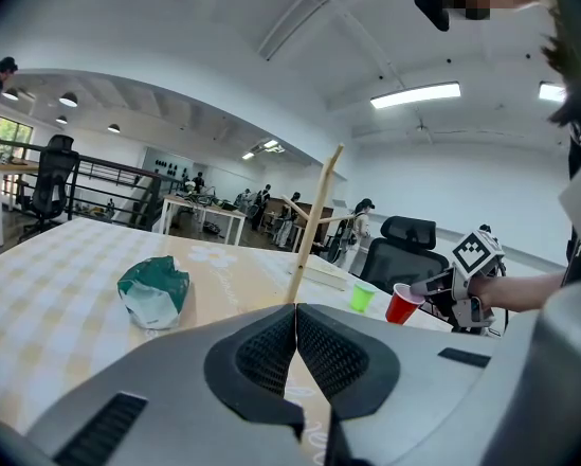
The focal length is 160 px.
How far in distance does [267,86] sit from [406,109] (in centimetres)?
256.7

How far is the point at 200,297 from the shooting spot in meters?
0.301

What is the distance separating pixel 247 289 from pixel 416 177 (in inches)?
147.29

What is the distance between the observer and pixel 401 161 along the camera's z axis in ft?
9.522

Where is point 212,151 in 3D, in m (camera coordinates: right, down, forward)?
(-2.517, -2.575, 4.499)

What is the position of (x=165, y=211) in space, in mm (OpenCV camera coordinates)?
(-1692, -282, 1850)

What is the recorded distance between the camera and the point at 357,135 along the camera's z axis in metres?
3.344

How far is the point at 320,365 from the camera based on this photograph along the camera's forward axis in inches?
3.11

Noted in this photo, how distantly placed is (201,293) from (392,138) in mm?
4204

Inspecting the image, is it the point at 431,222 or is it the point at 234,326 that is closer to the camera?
the point at 234,326

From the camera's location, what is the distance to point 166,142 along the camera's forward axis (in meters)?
3.803

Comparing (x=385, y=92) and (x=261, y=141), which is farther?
(x=261, y=141)

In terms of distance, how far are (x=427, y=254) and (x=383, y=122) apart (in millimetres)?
3368

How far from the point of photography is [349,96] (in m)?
2.425

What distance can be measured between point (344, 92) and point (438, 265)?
3.428 m

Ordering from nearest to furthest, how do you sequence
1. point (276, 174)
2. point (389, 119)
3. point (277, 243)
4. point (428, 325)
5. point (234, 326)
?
point (234, 326), point (428, 325), point (389, 119), point (277, 243), point (276, 174)

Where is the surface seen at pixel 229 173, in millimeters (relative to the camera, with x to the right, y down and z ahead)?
(-2024, -1957, 4889)

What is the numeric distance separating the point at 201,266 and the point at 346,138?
4.153 m

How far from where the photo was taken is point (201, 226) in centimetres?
348.5

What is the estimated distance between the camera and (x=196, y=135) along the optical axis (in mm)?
4194

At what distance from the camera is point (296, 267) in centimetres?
30.6

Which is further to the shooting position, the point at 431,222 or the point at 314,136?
the point at 314,136

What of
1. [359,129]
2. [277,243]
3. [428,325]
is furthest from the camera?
[277,243]
